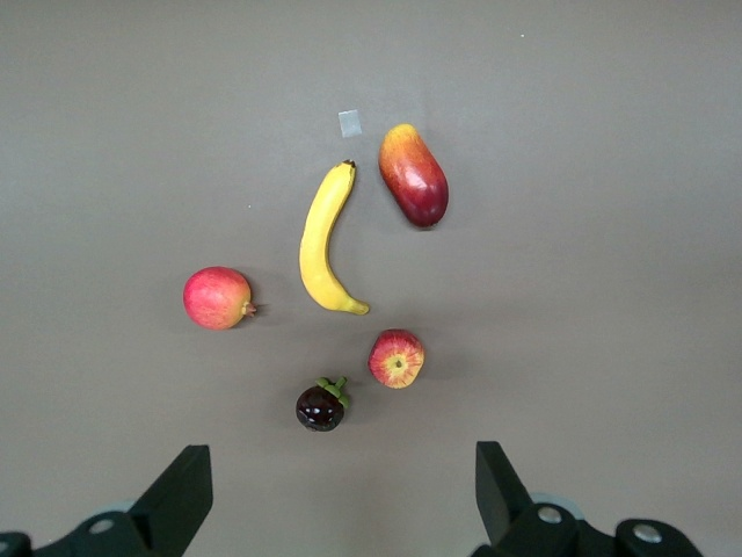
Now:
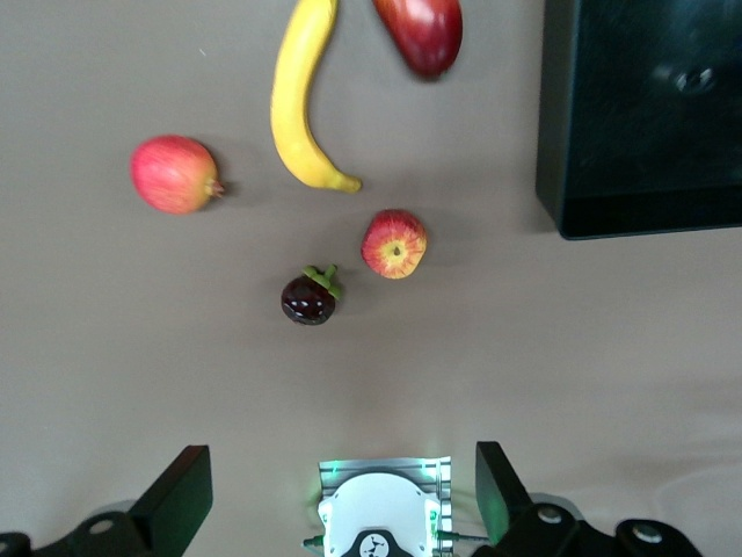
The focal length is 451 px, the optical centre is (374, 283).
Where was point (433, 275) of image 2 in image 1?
[430, 387]
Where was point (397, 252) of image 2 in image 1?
[398, 364]
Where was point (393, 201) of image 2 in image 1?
[396, 322]
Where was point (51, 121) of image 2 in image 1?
[125, 254]
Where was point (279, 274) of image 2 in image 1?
[297, 383]
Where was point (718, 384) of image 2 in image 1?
[706, 498]
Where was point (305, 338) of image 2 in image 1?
[315, 443]
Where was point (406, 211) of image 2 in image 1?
[406, 331]
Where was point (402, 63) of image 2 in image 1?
[403, 216]
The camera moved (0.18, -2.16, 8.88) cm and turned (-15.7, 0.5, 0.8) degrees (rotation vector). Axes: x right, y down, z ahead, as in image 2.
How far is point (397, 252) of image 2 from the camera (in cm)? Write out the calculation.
Same point in image 1: (398, 364)
Lens distortion: small
Corrected for the turn = (398, 364) rotated by (15.7, -0.5, -0.8) degrees = (394, 239)
Disparity in y = 239 − 252 = -13 px
Pixels from centre = 239 − 283 = -44 px
Depth = (focal length × move down − pixels from centre × move ahead) / disparity = (451 × (-2.16) − (-44) × 8.88) / (-13) = (-974.16 − (-390.72)) / (-13) = -583.44 / (-13) = 44.9 cm
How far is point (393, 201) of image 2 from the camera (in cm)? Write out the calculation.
Same point in image 1: (396, 322)
Lens distortion: small
Corrected for the turn = (396, 322) rotated by (15.7, -0.5, -0.8) degrees = (392, 197)
Disparity in y = 197 − 201 = -4 px, too small to triangulate
Depth ≈ 49.3 cm
